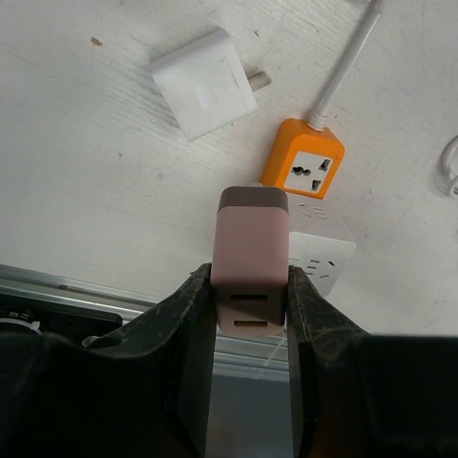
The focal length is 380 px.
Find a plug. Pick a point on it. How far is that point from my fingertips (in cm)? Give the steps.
Where the fingertips would meet: at (254, 274), depth ≈ 14.9 cm
Plug: at (201, 80), depth ≈ 24.2 cm
Ahead = object depth - fingertip depth = 24.2 - 14.9 = 9.3 cm
Right of the fingertips ≈ -3.7 cm
Down from the fingertips ≈ -11.5 cm
Straight-line distance = √(ahead² + right² + down²) = √(9.3² + (-3.7)² + (-11.5)²) = 15.2 cm
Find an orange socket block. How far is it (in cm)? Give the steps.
Pixel: (305, 157)
Edges: (272, 148), (334, 171)
Apparent size = √((334 - 272)² + (171 - 148)²) = 66 px
Real size ≈ 5.5 cm
Depth = focal length · real size / apparent size = 380 · 5.5 / 66 = 31.7 cm
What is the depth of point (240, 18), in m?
0.25
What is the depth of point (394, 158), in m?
0.36
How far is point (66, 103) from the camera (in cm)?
25.7
